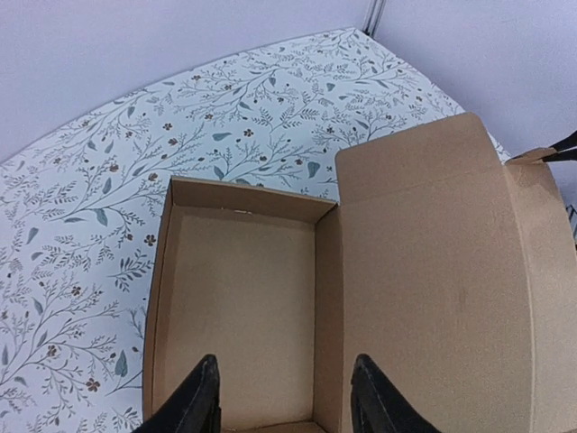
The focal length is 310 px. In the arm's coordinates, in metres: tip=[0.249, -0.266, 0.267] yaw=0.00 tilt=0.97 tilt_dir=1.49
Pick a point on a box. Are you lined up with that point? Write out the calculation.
Box: at (439, 271)
Spot straight below the gripper: (258, 373)
Error right in the picture ≈ 0.149 m
Error up in the picture ≈ 0.078 m
Picture right, in the arm's axes = (cos(yaw), sin(yaw)) = (cos(0.00), sin(0.00)) = (1.000, 0.000)
Picture up, in the arm's axes = (-sin(yaw), cos(yaw)) = (0.000, 1.000)
Move = error right × picture right + error up × picture up = 0.149 × (1.000, 0.000) + 0.078 × (0.000, 1.000) = (0.149, 0.078) m
Goal = tip + move = (0.249, -0.266) + (0.149, 0.078) = (0.398, -0.188) m
Length of the move = √(0.149² + 0.078²) = 0.168 m
Lined up (within 0.02 m)? 0.168 ≥ 0.02, so no
